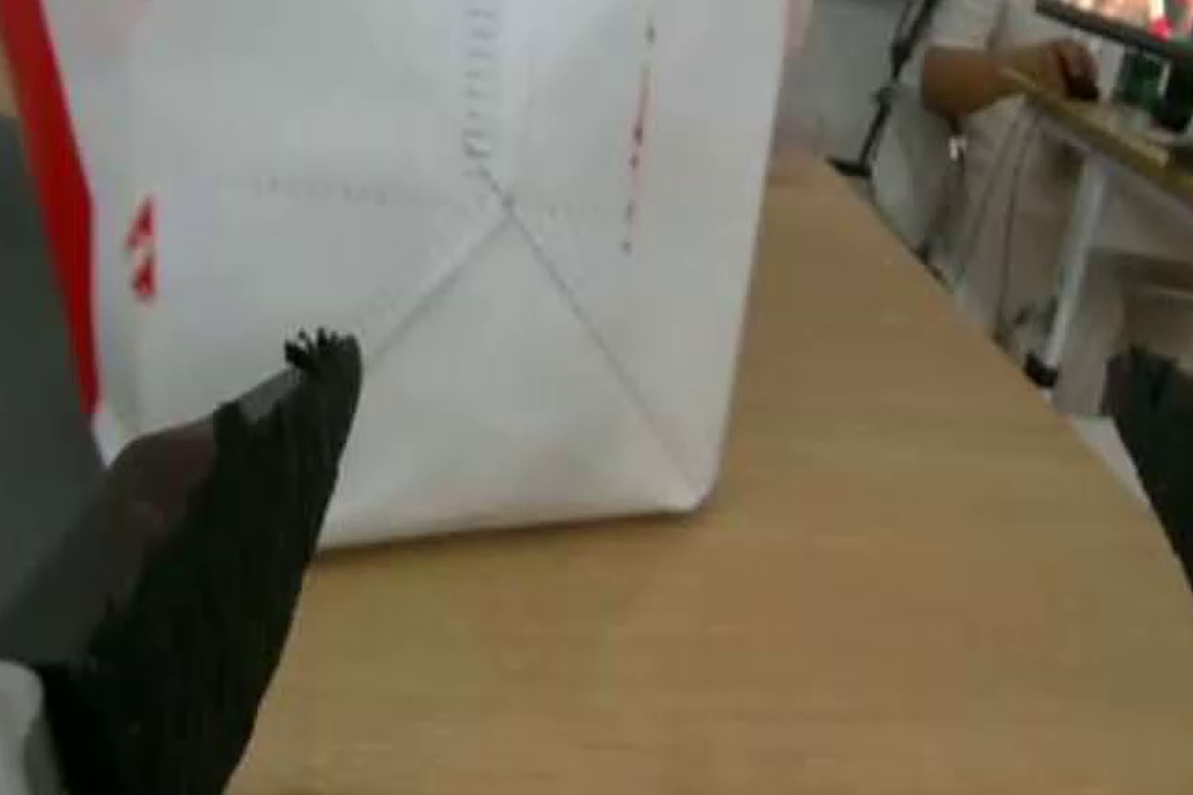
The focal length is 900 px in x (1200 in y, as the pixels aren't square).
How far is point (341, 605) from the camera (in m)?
0.298
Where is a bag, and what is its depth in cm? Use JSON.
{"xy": [389, 0], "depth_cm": 26.0}
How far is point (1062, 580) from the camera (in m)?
0.400
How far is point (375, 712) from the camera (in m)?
0.273
